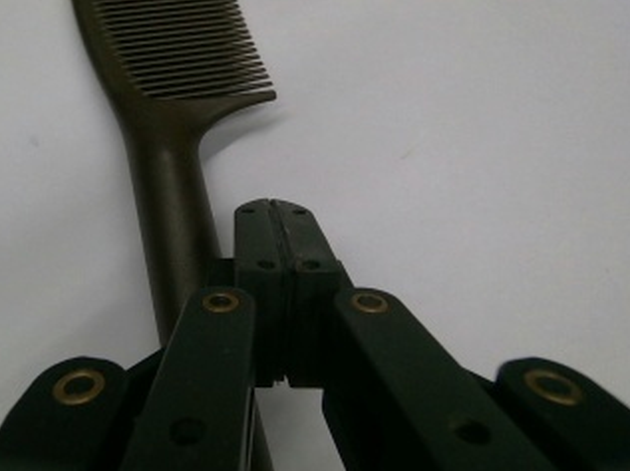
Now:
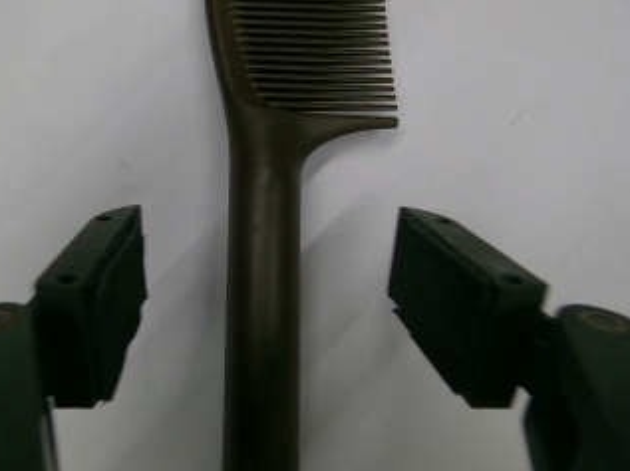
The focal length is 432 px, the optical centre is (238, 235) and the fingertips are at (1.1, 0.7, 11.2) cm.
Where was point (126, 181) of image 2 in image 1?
[39, 157]
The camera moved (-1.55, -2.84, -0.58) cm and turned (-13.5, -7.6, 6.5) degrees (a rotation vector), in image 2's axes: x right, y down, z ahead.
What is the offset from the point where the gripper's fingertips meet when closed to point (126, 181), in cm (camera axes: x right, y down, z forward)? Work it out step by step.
In image 1: (39, 157)
Lens distortion: small
Corrected for the turn = (39, 157) rotated by (13.5, 7.6, -6.5) degrees = (81, 74)
Parallax in y = 74 − 181 = -107 px
Pixels from centre = 74 − 235 = -161 px
Depth = (focal length × move down − pixels from centre × move ahead) / parallax = (432 × (-2.84) − (-161) × (-0.58)) / (-107) = (-1226.88 − 93.38) / (-107) = -1320.26 / (-107) = 12.3 cm
Right of the camera = (x − centre x) × depth / focal length = (126 − 238) × 12.3 / 432 = -3.2 cm
Down from the camera = (y − centre y) × depth / focal length = (181 − 235) × 12.3 / 432 = -1.5 cm
Offset = (right, down, depth) − fingertips = (-3.2, -1.5, 12.3) − (1.1, 0.7, 11.2) = (-4.3, -2.2, 1.1) cm
Between the fingers? no
